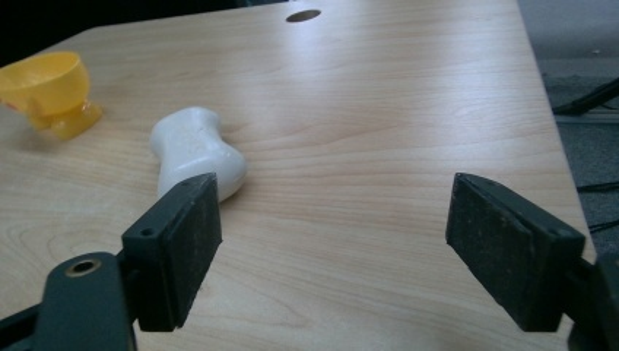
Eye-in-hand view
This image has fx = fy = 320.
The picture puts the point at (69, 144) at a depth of 0.29 m.
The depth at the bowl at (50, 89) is 0.27 m.
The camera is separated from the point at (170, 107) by 0.31 m.
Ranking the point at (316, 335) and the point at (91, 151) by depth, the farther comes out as the point at (91, 151).
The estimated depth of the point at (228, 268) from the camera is 0.15 m.
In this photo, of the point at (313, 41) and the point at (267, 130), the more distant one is the point at (313, 41).
